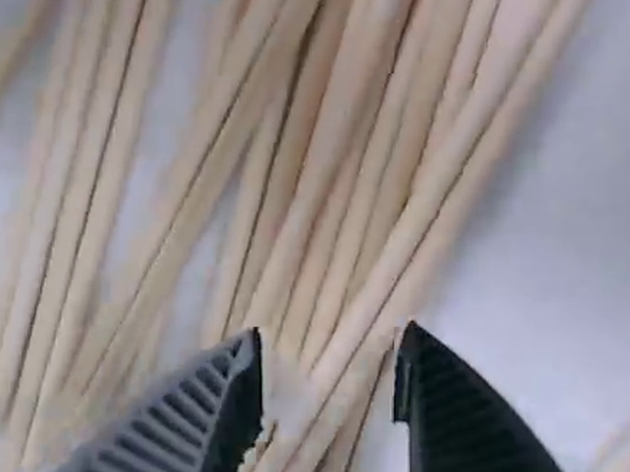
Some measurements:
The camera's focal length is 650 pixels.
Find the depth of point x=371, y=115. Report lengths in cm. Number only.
14.6
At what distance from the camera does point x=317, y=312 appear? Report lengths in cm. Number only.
15.5
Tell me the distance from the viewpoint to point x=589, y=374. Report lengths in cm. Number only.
14.6
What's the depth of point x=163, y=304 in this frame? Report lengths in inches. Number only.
6.4
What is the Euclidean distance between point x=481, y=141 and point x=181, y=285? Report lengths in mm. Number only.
80
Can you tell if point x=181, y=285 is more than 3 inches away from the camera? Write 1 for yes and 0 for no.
1
